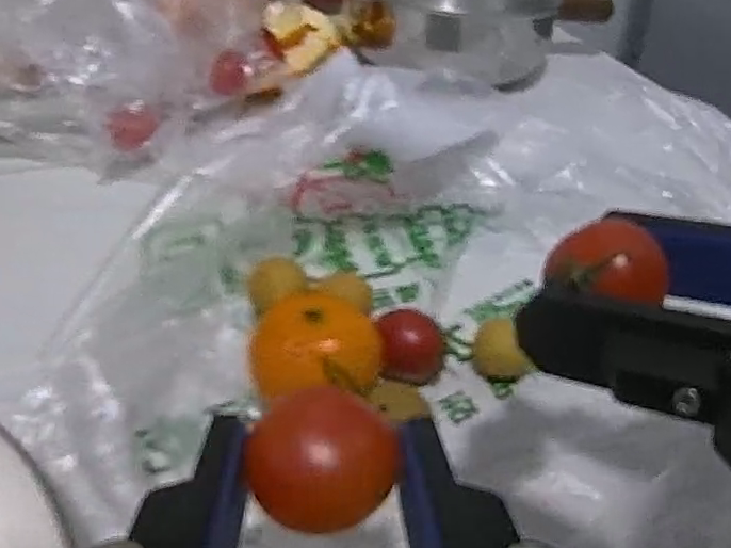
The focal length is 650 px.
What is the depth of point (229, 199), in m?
0.252
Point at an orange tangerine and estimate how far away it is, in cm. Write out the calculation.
Pixel: (318, 343)
Endpoints: (250, 348), (380, 337)
Span in pixels = sqrt((380 - 250)**2 + (348 - 337)**2) = 130 px
Physical span ~ 4.4 cm
Distance from the camera = focal length * physical span / span in pixels = 650 * 4.4 / 130 = 22.0 cm
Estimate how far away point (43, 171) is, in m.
0.355
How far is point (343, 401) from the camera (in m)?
0.116
